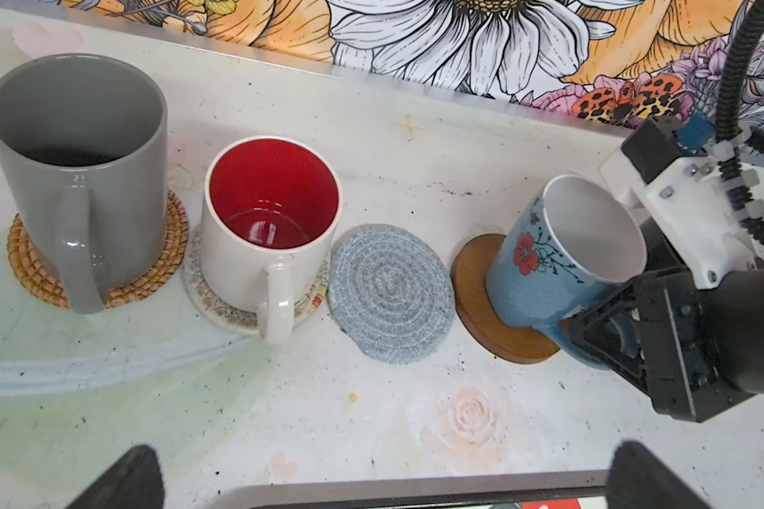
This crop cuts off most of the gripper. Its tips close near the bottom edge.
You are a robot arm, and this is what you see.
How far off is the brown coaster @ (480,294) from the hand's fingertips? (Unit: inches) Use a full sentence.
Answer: Right now, the brown coaster @ (480,294) is 12.6 inches from the gripper tips.
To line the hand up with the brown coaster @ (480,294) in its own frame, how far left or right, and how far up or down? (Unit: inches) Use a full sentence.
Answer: It's 3.1 inches right and 6.4 inches down in the gripper's frame.
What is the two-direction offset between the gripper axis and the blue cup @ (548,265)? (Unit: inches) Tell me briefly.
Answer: Shift 4.2 inches right and 3.8 inches down.
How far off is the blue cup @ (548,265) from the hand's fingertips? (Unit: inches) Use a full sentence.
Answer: Right now, the blue cup @ (548,265) is 9.9 inches from the gripper tips.
